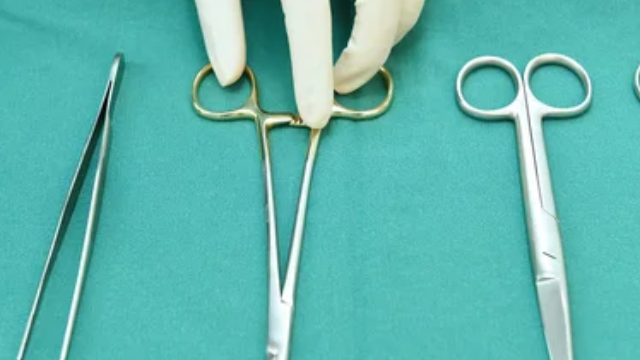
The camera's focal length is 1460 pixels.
Measured from the camera, the spot at pixel [4, 282] is 60.2 cm away.
Looking through the camera, the scissors ring handle @ [567, 67] is about 65.7 cm away.
The distance from the camera to the scissors blade @ [558, 338] is 57.4 cm.
The estimated distance from the scissors ring handle @ [567, 67] to the scissors blade @ [558, 338] is 13.9 cm.
